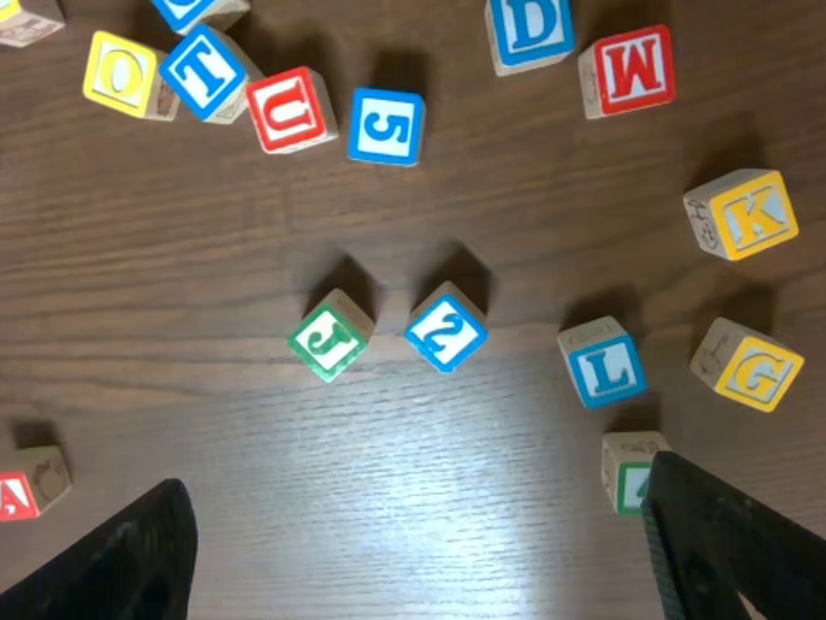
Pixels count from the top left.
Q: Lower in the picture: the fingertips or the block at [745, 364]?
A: the fingertips
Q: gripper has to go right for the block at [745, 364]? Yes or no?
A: yes
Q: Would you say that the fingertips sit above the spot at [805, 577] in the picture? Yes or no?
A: yes
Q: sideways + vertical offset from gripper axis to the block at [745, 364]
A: right: 6.1in, down: 2.3in
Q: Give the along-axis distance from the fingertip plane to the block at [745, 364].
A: 5.9in
